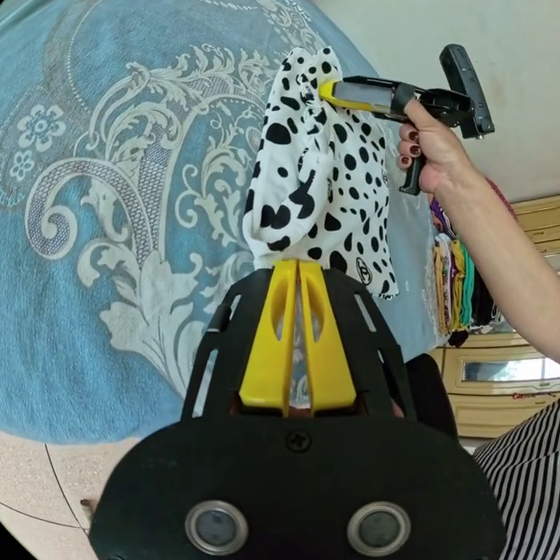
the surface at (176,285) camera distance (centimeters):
18
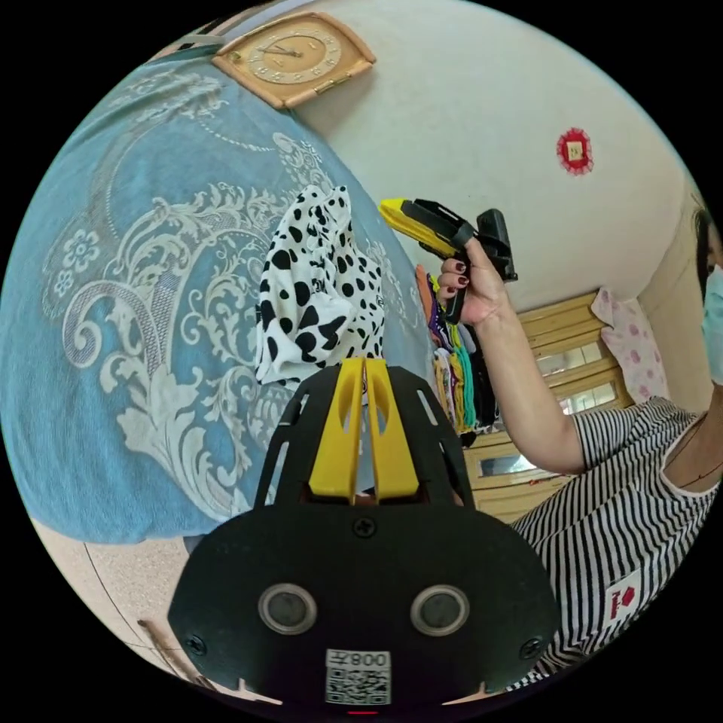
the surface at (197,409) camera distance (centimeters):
16
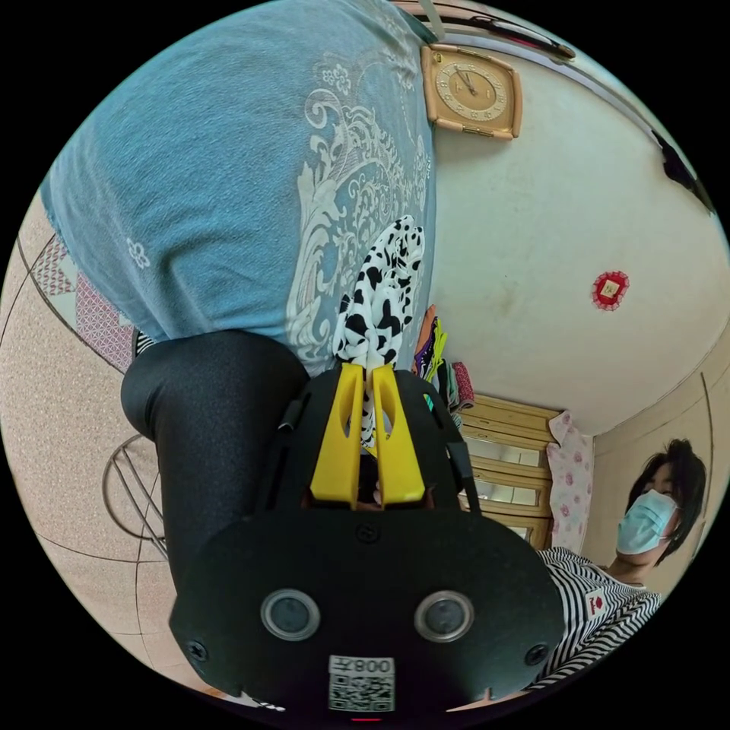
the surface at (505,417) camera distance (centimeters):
227
